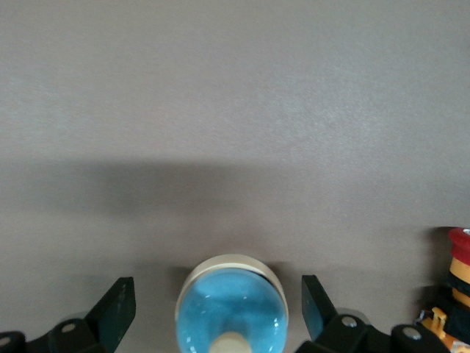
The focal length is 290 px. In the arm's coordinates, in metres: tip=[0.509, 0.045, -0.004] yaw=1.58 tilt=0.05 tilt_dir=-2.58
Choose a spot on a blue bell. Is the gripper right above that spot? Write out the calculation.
Blue bell: at (231, 308)
Spot straight below the gripper: (218, 281)
Error right in the picture ~ 0.009 m
Error up in the picture ~ 0.002 m
Picture right, in the arm's axes = (cos(yaw), sin(yaw)) = (cos(1.58), sin(1.58)) = (-0.009, 1.000)
Picture up, in the arm's axes = (-sin(yaw), cos(yaw)) = (-1.000, -0.009)
Move = error right * picture right + error up * picture up = 0.009 * (-0.009, 1.000) + 0.002 * (-1.000, -0.009) = (-0.002, 0.009) m
New position = tip + move = (0.509, 0.045) + (-0.002, 0.009) = (0.507, 0.054) m
Length of the move = sqrt((-0.002)**2 + 0.009**2) = 0.009 m
Lined up (within 0.02 m)? 0.009 < 0.02, so yes
